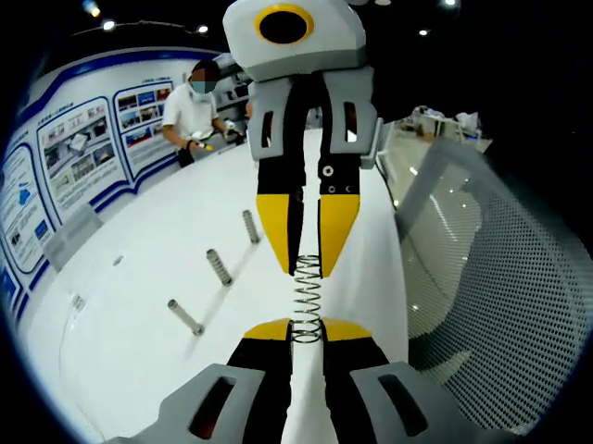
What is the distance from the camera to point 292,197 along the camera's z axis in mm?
106

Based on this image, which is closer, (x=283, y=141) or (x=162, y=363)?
(x=283, y=141)

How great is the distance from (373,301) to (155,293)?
323 mm

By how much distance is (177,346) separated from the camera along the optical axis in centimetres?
16.8

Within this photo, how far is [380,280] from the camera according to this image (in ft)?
0.728

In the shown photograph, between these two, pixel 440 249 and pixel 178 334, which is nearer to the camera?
pixel 178 334

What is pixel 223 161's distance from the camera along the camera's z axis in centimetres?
96.3

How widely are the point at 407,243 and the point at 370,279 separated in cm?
12.8

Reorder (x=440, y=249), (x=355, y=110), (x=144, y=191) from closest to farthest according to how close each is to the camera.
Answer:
(x=355, y=110)
(x=440, y=249)
(x=144, y=191)

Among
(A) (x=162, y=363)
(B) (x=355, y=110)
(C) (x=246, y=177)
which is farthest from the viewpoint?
(C) (x=246, y=177)

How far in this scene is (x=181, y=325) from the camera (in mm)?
194

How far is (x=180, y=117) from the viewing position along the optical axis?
105.8 cm

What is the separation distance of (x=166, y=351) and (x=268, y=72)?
294 mm

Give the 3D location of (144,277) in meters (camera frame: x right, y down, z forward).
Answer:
(-0.299, 0.094, 0.273)

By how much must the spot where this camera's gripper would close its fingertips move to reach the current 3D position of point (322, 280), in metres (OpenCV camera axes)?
(0.022, 0.008, 0.120)

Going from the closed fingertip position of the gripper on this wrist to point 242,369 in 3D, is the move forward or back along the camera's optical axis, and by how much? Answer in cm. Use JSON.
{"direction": "back", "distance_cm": 6.1}

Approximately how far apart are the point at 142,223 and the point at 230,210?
356 millimetres

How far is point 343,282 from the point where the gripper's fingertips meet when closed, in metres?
0.123

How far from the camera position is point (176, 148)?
2.086 m

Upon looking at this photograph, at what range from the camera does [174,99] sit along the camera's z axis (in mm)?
956

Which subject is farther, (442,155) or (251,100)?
(442,155)

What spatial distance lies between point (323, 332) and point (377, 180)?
450 millimetres

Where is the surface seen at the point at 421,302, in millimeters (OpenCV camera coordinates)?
(150, 96, 202)

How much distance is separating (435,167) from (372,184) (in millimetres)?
206

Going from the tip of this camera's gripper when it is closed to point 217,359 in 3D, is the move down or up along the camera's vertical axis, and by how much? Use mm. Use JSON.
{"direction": "down", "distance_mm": 81}

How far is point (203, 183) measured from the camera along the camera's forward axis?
675 millimetres

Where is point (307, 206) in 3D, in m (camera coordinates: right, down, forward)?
(0.010, -0.041, 0.397)
